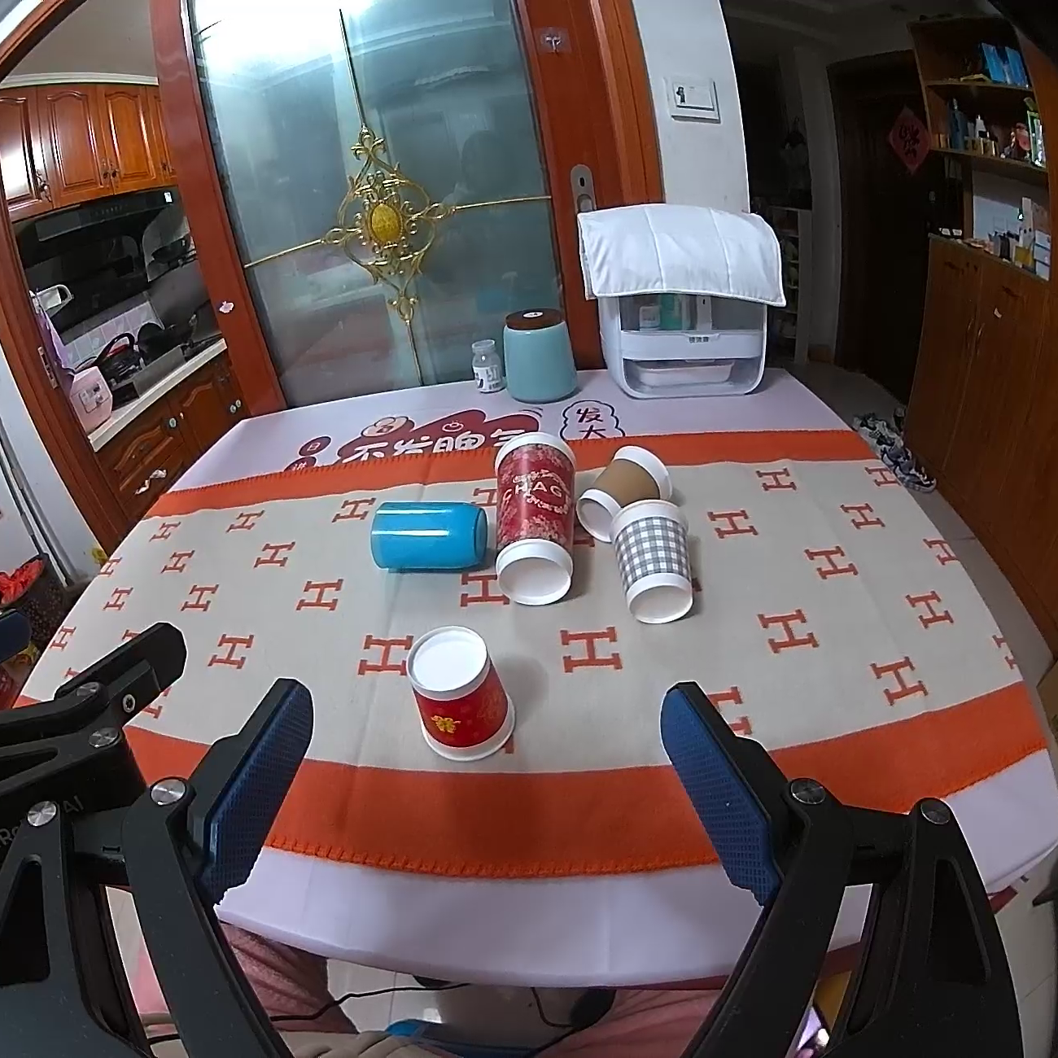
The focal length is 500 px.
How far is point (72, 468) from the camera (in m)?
1.108
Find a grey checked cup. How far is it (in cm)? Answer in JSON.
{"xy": [653, 561], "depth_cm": 38.5}
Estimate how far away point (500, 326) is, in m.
0.887
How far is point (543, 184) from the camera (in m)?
0.693
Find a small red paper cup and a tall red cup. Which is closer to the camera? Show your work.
Small red paper cup: pixel (461, 693), depth ≈ 30.4 cm
Tall red cup: pixel (535, 517), depth ≈ 43.2 cm
Depths: 30.4 < 43.2
Closer to the camera: small red paper cup
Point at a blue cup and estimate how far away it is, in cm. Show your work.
Location: (430, 535)
Edge pixels: (430, 502), (430, 571)
Apparent size = 571 - 502 = 69 px
Actual size ≈ 6.7 cm
Depth = focal length * actual size / apparent size = 500 * 6.7 / 69 = 48.6 cm
